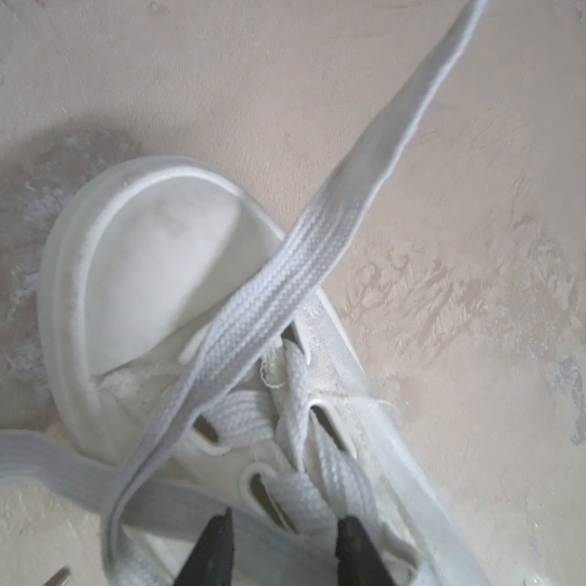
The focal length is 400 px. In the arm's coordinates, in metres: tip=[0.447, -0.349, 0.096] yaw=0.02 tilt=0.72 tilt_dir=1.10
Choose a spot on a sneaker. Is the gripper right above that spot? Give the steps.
Sneaker: pixel (219, 405)
Where the gripper would land: (270, 531)
Error right in the picture ≈ -0.011 m
Error up in the picture ≈ 0.029 m
Picture right, in the arm's axes = (cos(yaw), sin(yaw)) = (cos(0.02), sin(0.02)) = (1.000, 0.020)
Picture up, in the arm's axes = (-sin(yaw), cos(yaw)) = (-0.020, 1.000)
Move = error right × picture right + error up × picture up = -0.011 × (1.000, 0.020) + 0.029 × (-0.020, 1.000) = (-0.012, 0.029) m
Target = tip + move = (0.447, -0.349) + (-0.012, 0.029) = (0.435, -0.320) m
Distance to move = √((-0.012)² + 0.029²) = 0.031 m
Lined up (within 0.02 m)? 0.031 ≥ 0.02, so no
